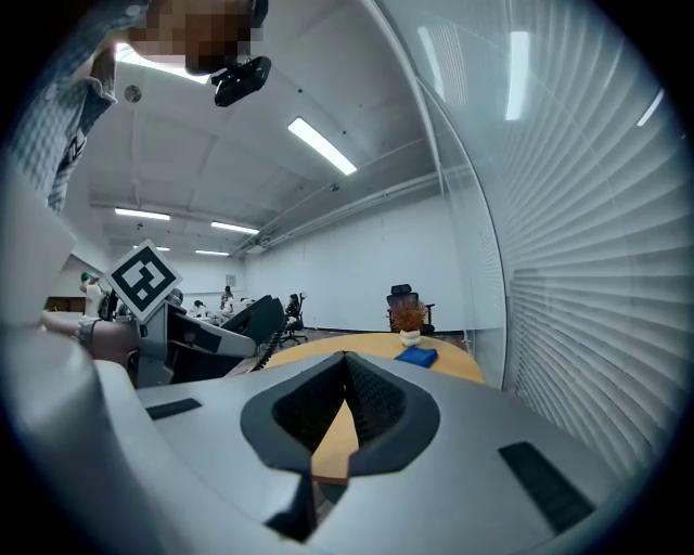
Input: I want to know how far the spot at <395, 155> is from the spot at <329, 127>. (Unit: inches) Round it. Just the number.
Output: 46
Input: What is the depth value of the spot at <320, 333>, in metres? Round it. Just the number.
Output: 3.90
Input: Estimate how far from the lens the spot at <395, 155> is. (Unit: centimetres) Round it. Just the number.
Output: 235
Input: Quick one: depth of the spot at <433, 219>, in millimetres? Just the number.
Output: 2622
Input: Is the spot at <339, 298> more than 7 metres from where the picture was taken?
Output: no
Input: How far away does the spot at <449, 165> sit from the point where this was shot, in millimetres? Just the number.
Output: 1044
